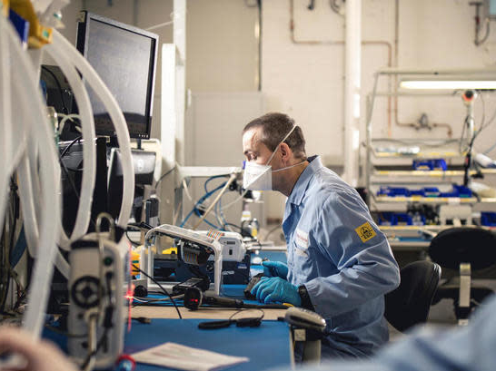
what depth is the computer monitor @ (121,70) at
Tell me briefly.
Somewhere near 1.92 meters.

camera to the white printed paper distance pls
Tell me briefly.
Depth: 1.32 meters.

What distance separates point (100,298) from the camera? Tell me briefly.
Approximately 1.21 meters.

What depth would a depth sensor at the camera report for point (267,162)? Tell me briefly.
Its depth is about 2.23 meters.

What depth would a depth sensor at the camera report for point (364,321)? Tell me briefly.
1.91 meters, roughly.

How far is point (84,269) from where the picture was taken? Tell me briefly.
Looks like 1.20 meters.

How far apart, point to point, are the white printed paper @ (186,358) and the computer monitor @ (121,70)? Tell me briefly.
Somewhere around 0.92 meters.

